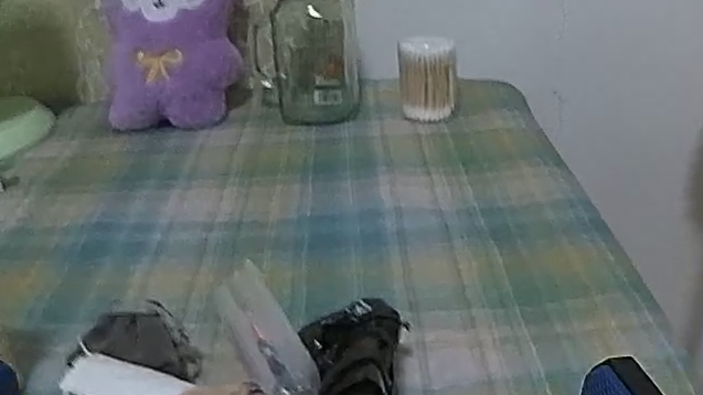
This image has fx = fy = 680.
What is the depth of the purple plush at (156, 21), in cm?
69.7
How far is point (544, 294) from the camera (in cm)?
37.6
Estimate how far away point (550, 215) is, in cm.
45.9
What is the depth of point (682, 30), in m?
0.70
